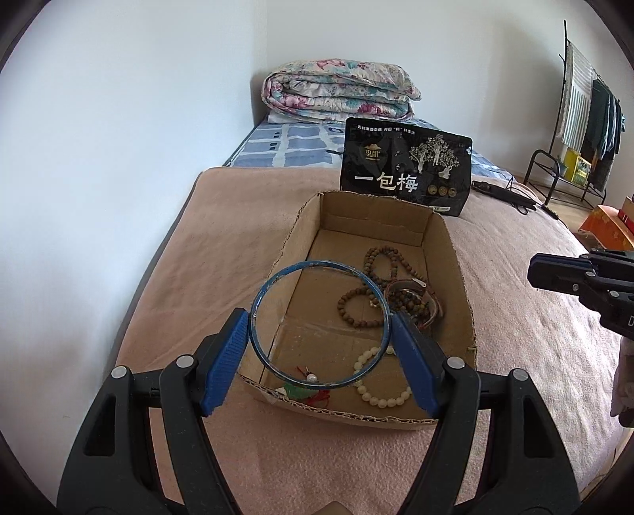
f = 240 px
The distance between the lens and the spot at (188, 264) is 294 millimeters.
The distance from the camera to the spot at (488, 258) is 319 millimeters.
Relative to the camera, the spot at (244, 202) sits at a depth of 414 millimeters.
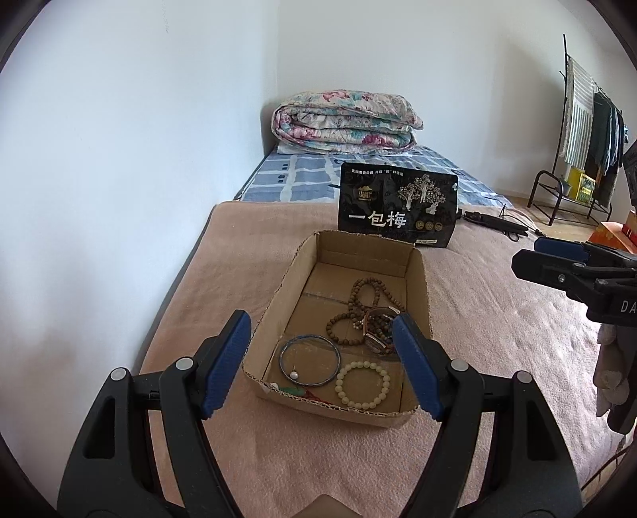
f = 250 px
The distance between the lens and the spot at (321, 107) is 976 millimeters.
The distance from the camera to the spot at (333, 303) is 342 millimeters.
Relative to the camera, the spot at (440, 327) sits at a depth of 304 millimeters.
